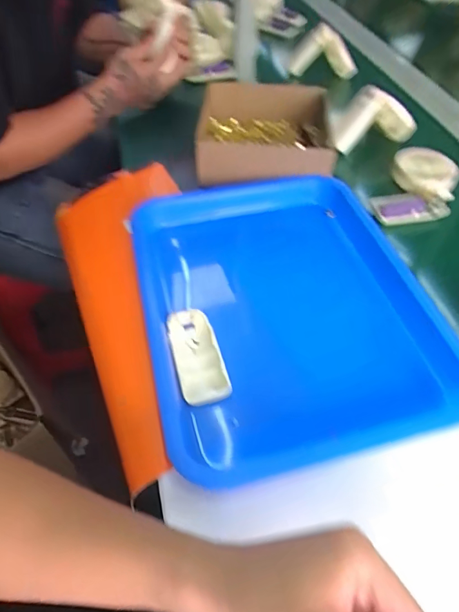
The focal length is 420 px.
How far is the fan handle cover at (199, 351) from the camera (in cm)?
43.5
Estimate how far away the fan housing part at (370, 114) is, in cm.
70.6
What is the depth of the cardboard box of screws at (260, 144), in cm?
66.7
